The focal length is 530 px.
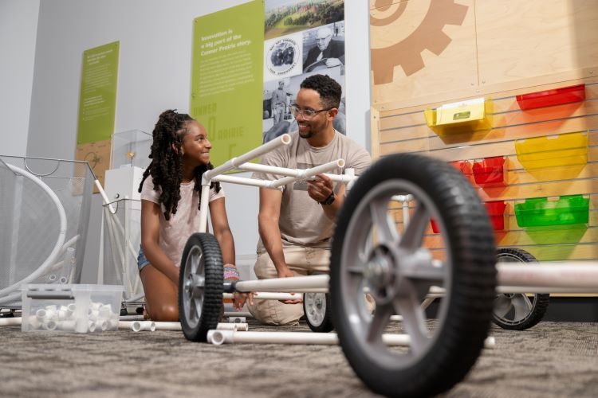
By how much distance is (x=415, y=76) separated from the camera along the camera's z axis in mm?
2480

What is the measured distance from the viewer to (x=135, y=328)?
156cm

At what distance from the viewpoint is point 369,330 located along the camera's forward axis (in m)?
0.65

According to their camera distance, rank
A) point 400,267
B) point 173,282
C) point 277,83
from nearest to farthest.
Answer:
point 400,267 → point 173,282 → point 277,83

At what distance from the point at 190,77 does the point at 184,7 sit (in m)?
0.46

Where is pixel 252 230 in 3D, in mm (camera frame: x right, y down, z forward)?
(-244, 165, 2771)

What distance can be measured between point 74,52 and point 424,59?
2.50 m

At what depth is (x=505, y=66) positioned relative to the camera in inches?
90.4

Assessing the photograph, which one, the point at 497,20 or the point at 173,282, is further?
the point at 497,20

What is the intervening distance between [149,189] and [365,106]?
1.15m

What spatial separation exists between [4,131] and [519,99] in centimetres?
331

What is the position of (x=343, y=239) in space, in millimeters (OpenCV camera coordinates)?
(58, 54, 699)

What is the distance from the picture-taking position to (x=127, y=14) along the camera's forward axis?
3492mm

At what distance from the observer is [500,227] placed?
2.11 meters

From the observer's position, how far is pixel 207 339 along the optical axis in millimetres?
1175

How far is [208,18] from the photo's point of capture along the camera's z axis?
3148 millimetres

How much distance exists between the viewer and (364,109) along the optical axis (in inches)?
101

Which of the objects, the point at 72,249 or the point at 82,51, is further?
the point at 82,51

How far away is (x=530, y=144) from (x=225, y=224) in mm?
1246

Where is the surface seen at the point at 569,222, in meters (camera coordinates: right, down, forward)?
(1.01, 0.09, 1.97)

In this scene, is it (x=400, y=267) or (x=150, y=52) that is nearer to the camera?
(x=400, y=267)

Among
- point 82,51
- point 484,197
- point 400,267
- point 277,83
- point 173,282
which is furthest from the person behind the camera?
point 82,51

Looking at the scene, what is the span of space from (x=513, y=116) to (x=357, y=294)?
5.78 feet
